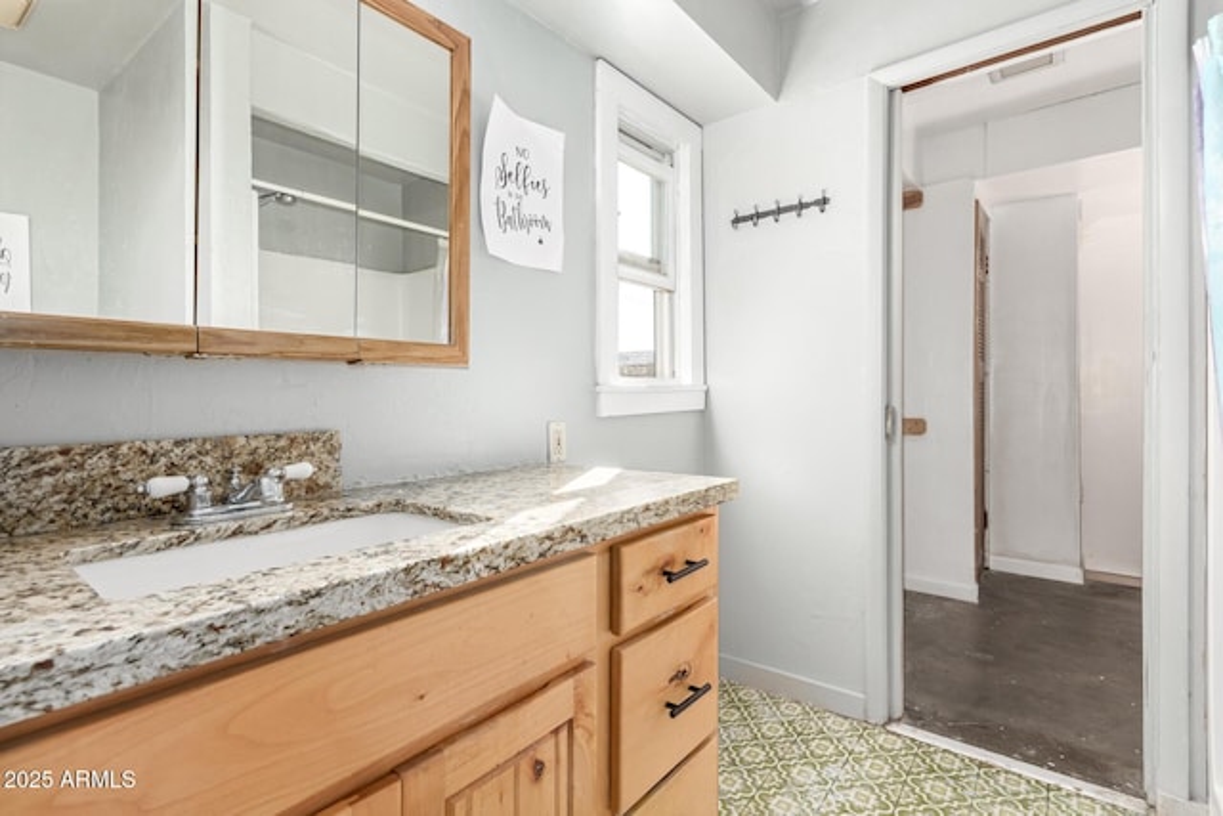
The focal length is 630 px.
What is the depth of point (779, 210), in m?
2.232
